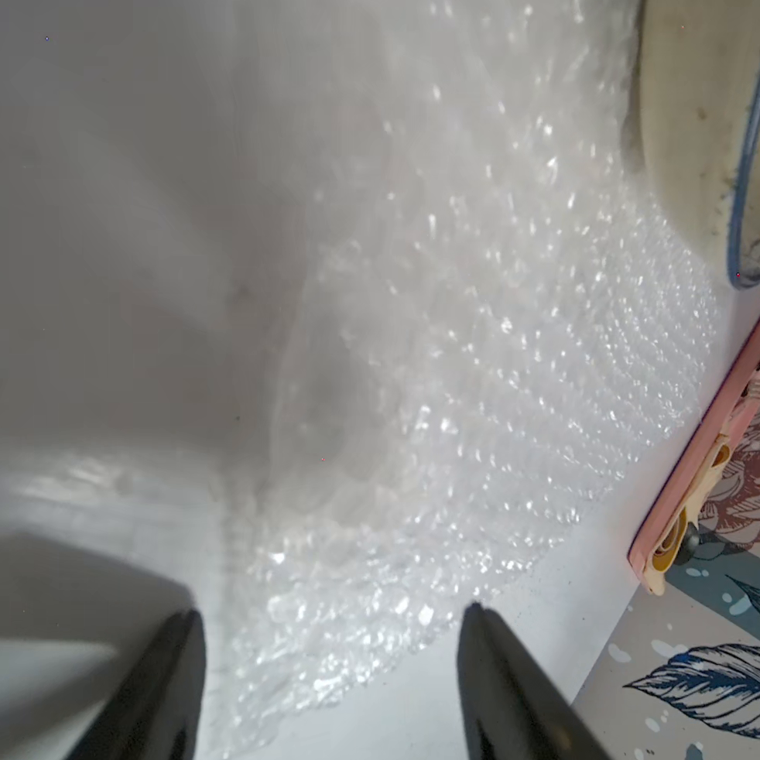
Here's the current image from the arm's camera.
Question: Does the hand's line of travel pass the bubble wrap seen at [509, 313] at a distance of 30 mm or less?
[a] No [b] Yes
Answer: [a] No

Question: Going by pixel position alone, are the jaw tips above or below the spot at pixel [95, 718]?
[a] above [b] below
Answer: [a] above

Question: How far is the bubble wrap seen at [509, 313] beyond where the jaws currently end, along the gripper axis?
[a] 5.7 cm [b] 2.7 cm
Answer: [a] 5.7 cm

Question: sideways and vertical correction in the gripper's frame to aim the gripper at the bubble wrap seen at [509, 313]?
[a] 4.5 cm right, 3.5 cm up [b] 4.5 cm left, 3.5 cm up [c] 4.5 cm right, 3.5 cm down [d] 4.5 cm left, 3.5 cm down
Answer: [a] 4.5 cm right, 3.5 cm up

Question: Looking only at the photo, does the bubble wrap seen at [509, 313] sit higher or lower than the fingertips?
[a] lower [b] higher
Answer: [b] higher

